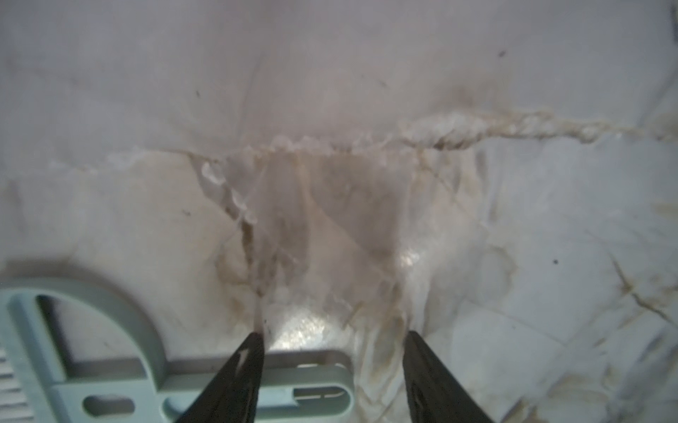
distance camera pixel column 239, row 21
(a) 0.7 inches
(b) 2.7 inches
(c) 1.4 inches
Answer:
(b)
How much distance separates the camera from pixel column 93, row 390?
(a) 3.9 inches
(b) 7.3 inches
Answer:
(a)
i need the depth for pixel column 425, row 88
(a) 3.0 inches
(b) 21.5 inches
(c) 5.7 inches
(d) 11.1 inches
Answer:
(a)
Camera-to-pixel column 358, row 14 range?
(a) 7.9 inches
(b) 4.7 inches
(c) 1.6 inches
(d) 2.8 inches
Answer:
(d)
